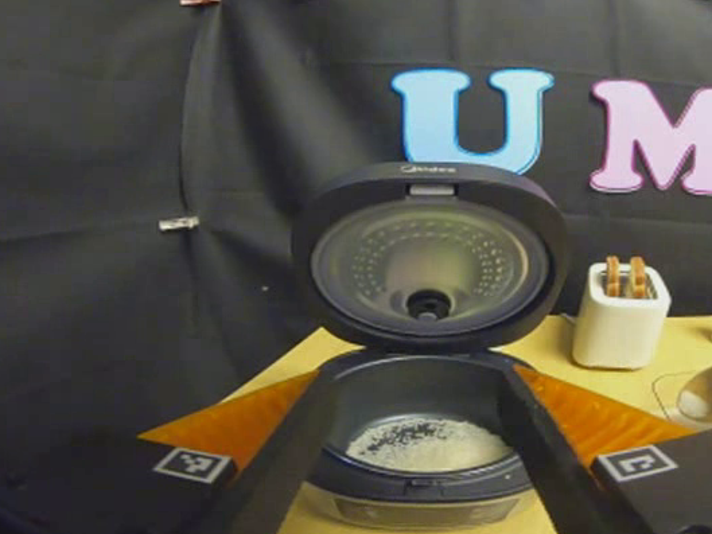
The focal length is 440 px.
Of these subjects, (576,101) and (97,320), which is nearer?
(576,101)

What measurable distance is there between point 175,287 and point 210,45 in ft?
2.368

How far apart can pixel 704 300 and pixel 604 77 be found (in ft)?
2.074

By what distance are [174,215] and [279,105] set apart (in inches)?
16.52

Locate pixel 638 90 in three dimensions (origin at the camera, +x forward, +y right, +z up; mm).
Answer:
(675, 582, 401)

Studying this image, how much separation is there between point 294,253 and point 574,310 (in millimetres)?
761

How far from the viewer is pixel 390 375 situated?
0.448 metres

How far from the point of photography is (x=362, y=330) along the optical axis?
1.481ft

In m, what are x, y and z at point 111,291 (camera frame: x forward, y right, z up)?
(0.907, -0.585, -0.086)

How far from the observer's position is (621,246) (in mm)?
805

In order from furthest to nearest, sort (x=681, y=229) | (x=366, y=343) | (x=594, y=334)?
(x=681, y=229) → (x=594, y=334) → (x=366, y=343)

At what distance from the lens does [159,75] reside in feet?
2.893

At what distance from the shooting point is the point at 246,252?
107.7 centimetres

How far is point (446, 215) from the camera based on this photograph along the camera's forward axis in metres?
0.329

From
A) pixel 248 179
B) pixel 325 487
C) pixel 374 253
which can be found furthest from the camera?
pixel 248 179

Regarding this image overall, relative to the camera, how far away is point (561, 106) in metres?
0.755

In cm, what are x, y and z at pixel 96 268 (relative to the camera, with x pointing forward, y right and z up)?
(86.1, -60.0, -2.7)

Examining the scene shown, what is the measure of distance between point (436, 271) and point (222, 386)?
106.4cm

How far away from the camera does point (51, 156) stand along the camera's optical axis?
69.9 cm

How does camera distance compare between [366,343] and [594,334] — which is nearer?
[366,343]

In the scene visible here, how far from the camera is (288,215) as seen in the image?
1028 mm

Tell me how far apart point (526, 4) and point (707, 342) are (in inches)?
35.28

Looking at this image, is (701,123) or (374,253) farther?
(701,123)
